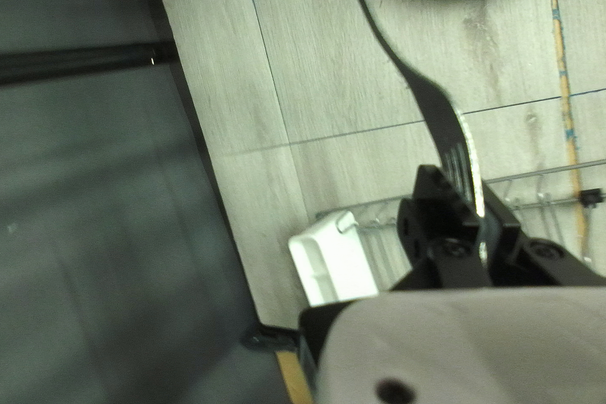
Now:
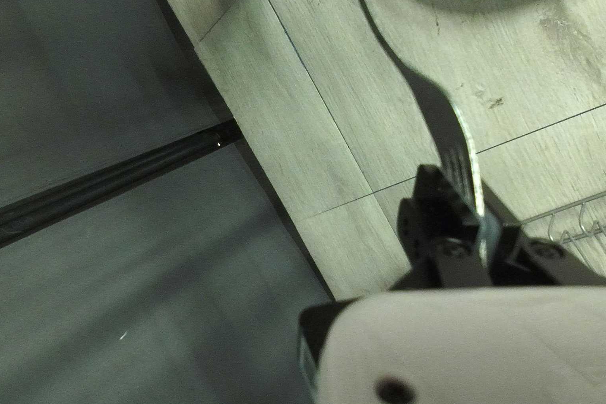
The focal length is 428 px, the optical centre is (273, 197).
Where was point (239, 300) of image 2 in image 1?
[141, 218]
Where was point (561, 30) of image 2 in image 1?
[478, 32]
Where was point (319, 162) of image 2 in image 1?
[247, 103]
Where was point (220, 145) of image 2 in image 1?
[153, 63]
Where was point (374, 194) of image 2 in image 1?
[290, 145]
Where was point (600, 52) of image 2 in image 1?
[502, 61]
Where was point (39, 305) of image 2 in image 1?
out of view
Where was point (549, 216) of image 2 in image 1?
hidden
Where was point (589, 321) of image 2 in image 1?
on the gripper
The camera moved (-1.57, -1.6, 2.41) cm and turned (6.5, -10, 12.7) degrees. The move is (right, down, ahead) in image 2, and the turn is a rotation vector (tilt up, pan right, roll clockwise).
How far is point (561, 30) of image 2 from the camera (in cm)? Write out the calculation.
In image 1: (478, 32)
Lens distortion: small
With the camera's turn undone = (478, 32) rotated by (-6.5, 10, -12.7) degrees = (526, 22)
Parallax in x = 526 - 561 = -35 px
Pixels from centre = 526 - 273 = 253 px
Depth = (focal length · move right - pixels from centre · move ahead) / parallax = (428 · (-1.57) - 253 · 2.41) / (-35) = (-671.96 - 609.73) / (-35) = -1281.69 / (-35) = 36.6 cm
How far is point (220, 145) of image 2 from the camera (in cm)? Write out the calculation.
In image 1: (153, 63)
Lens distortion: small
With the camera's turn undone = (153, 63) rotated by (-6.5, 10, -12.7) degrees = (213, 138)
Parallax in x = 213 - 220 = -7 px, too small to triangulate
Estimated depth ≈ 73.0 cm
